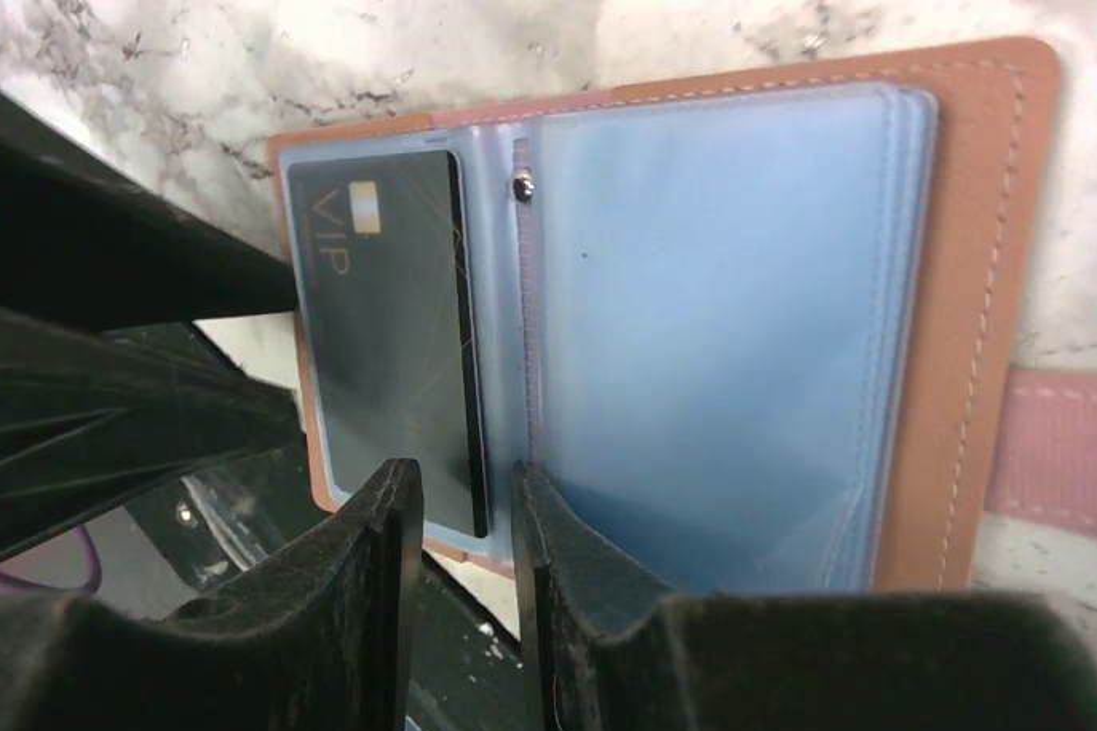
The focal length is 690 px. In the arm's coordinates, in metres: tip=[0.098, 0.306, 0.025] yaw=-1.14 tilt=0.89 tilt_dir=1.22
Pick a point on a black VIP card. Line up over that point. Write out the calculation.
Black VIP card: at (379, 246)
Where the gripper would land: (474, 470)
Offset right in the picture ~ -0.025 m
Offset up in the picture ~ 0.047 m
Picture right, in the arm's axes = (cos(yaw), sin(yaw)) = (cos(-1.14), sin(-1.14)) = (0.418, -0.909)
Picture up, in the arm's axes = (-sin(yaw), cos(yaw)) = (0.909, 0.418)
Move = offset right * picture right + offset up * picture up = -0.025 * (0.418, -0.909) + 0.047 * (0.909, 0.418) = (0.032, 0.042) m
New position = tip + move = (0.098, 0.306) + (0.032, 0.042) = (0.130, 0.348) m
Distance to move = sqrt(0.032**2 + 0.042**2) = 0.053 m
Lined up to begin with (within 0.02 m)? 0.053 >= 0.02, so no
